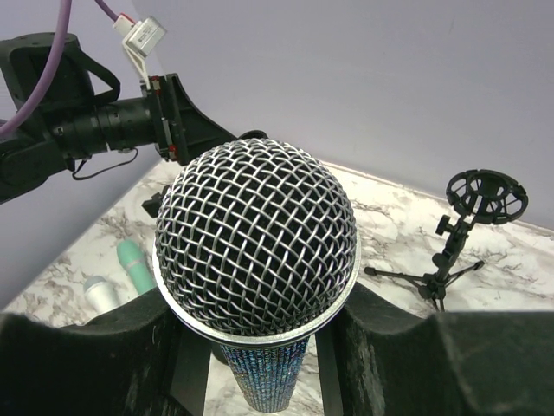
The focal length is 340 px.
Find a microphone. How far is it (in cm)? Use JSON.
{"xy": [256, 256], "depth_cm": 7.1}
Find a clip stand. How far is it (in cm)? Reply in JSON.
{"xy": [486, 195], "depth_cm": 43.5}
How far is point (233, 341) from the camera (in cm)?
7.7
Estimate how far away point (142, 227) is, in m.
0.752
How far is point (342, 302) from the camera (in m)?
0.085
